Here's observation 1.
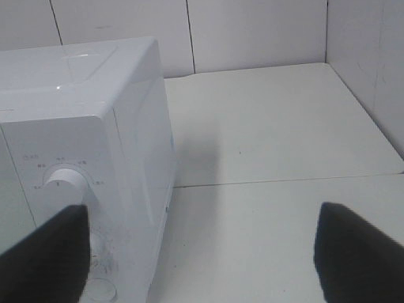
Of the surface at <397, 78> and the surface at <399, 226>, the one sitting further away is the surface at <397, 78>.
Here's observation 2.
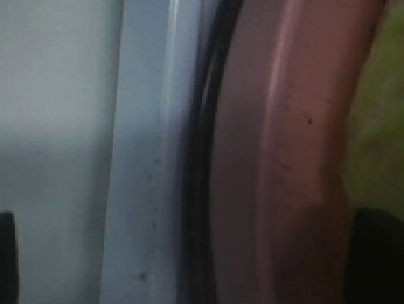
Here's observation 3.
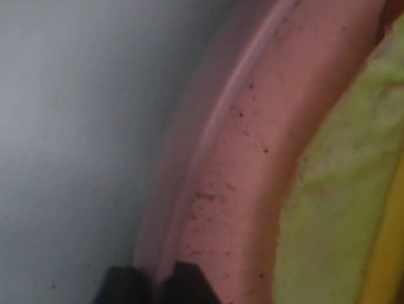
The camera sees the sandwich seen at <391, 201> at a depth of 13.6cm.
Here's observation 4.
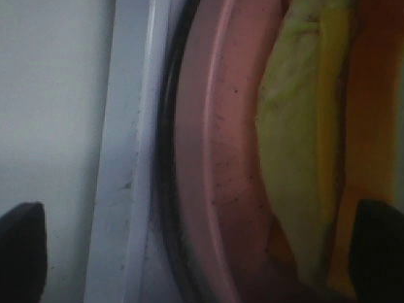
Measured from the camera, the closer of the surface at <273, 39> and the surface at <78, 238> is the surface at <273, 39>.
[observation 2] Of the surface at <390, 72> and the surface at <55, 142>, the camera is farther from the surface at <55, 142>.
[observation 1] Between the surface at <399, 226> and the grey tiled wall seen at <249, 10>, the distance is 70.5cm.
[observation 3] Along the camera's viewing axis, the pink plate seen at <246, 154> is 13.4cm out.
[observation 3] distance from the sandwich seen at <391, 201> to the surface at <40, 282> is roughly 14.2cm
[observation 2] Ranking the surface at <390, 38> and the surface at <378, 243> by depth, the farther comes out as the surface at <390, 38>.
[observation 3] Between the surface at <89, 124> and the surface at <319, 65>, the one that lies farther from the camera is the surface at <89, 124>.
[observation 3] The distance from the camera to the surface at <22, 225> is 21.7cm.
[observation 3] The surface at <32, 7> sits 19.9cm from the camera.
